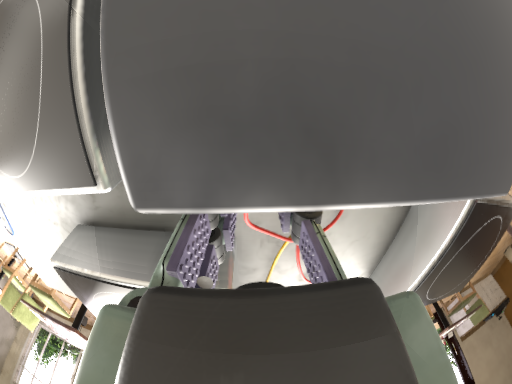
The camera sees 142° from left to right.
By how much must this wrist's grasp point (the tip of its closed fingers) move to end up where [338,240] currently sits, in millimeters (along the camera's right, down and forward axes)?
(105, 61, 111)

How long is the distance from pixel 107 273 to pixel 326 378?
22.6cm

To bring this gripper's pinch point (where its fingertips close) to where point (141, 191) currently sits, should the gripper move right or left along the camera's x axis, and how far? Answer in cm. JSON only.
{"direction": "left", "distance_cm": 3.6}

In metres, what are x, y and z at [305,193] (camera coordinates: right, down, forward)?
(0.015, 0.000, 0.061)

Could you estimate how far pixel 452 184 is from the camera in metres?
0.061

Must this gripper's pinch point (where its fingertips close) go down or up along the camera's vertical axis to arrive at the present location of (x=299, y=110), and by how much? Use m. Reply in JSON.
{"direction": "up", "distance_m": 0.021}

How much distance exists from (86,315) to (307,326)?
431.8 cm

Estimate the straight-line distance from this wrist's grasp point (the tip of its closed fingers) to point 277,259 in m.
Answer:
0.140

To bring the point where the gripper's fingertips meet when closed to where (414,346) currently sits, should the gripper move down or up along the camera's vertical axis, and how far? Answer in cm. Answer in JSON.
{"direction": "down", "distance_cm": 3.2}

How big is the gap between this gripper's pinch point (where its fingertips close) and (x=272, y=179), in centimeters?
7.5

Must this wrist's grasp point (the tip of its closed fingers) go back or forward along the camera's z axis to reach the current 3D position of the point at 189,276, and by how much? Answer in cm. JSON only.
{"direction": "back", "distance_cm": 6.9}

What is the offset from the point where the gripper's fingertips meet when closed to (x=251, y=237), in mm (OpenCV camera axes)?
(-4, 52, 102)

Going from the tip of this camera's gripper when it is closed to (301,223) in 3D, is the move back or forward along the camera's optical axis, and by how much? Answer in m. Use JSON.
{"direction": "back", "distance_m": 0.037}

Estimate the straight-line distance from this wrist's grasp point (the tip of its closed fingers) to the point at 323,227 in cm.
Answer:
13.3

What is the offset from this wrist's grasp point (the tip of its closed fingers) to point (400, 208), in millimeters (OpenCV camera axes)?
(188, 21, 90)

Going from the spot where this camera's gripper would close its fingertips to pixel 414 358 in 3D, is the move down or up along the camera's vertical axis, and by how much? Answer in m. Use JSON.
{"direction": "down", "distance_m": 0.033}

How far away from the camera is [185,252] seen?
62 millimetres

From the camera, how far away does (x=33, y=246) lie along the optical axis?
26.2 centimetres

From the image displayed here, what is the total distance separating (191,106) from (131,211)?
216 mm

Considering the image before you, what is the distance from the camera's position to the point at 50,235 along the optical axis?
24.0cm
